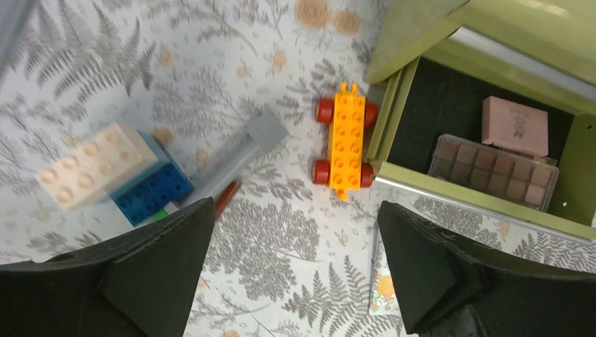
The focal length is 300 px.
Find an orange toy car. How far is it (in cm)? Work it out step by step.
Position in the image: (340, 171)
Endpoints: (341, 198), (347, 90)
Size in the image = √((347 - 341)² + (198 - 90)²) = 108 px
Physical size ≈ 11.0 cm
Distance from the camera = focal length · physical size / size in the image = 300 · 11.0 / 108 = 30.6 cm
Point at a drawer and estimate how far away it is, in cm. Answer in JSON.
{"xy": [431, 107], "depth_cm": 32.8}
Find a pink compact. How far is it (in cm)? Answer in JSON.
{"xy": [514, 122], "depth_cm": 32.4}
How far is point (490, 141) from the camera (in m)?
0.317
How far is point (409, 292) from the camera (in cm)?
11.1
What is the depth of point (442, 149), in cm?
32.5
